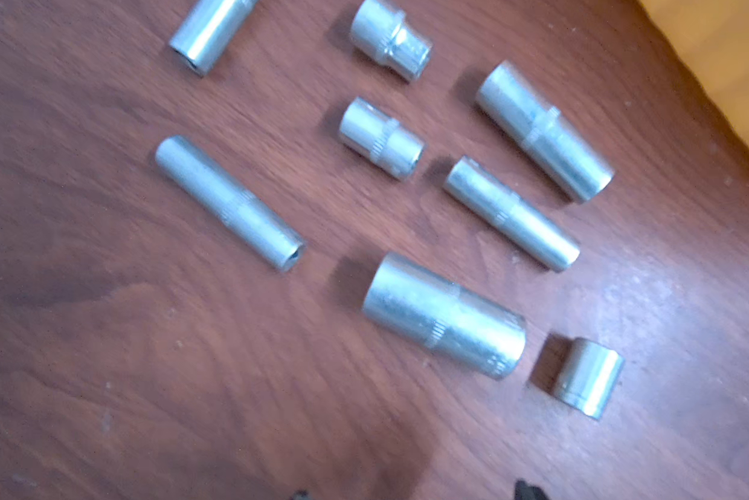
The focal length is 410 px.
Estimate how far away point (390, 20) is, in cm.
12.1
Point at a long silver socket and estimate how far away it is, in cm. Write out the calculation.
Location: (245, 216)
Opposite edges: (161, 142), (297, 260)
Size in pixels = sqrt((297 - 161)^2 + (260 - 142)^2) = 180 px
True size ≈ 5.0 cm
Depth = focal length * true size / size in pixels = 410 * 5.0 / 180 = 11.4 cm
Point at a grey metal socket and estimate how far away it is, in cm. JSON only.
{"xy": [217, 16], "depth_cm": 12.0}
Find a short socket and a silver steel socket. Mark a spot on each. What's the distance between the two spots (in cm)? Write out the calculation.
Short socket: at (374, 135), depth ≈ 12.1 cm
Silver steel socket: at (531, 120), depth ≈ 12.6 cm
Gap across the image ≈ 4.9 cm
Depth gap = 12.6 - 12.1 = 0.5 cm
Total distance = sqrt(gap across the image^2 + depth gap^2) = sqrt(4.9^2 + 0.5^2) = 4.9 cm
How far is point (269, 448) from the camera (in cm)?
12.4
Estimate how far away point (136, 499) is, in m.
0.120
